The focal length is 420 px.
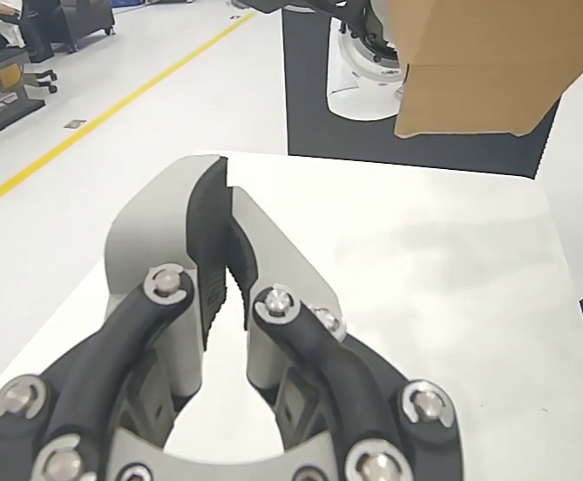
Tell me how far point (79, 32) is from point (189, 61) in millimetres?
1475

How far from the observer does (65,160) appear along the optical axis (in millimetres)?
2118

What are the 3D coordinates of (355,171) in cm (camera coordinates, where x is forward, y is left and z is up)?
(73.0, -10.8, 11.9)

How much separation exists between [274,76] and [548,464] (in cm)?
288.4

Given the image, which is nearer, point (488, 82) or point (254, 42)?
point (488, 82)

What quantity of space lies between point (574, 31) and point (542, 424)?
14.08 inches

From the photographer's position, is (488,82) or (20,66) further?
(20,66)

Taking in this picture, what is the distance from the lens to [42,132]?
7.884 ft

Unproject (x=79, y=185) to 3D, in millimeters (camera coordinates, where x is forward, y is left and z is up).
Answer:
(1929, 1048, 267)

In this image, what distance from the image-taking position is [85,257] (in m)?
1.547

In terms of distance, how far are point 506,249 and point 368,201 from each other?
19.1 cm

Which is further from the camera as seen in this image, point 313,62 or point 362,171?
point 313,62

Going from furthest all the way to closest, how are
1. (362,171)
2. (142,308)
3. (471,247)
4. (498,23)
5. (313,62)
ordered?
(313,62), (362,171), (471,247), (498,23), (142,308)

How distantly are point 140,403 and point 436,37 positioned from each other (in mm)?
182

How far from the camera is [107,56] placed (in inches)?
141.40

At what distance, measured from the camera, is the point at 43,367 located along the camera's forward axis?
1.486 ft

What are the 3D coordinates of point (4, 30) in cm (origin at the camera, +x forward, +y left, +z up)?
(255.7, 205.8, 151.4)

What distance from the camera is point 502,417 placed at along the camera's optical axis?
0.416m

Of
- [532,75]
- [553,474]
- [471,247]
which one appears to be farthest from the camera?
[471,247]

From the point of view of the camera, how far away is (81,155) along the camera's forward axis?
2.156 meters

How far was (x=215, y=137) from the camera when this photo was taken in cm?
226.1

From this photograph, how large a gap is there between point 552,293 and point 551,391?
0.132m

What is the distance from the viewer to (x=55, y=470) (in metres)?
0.062
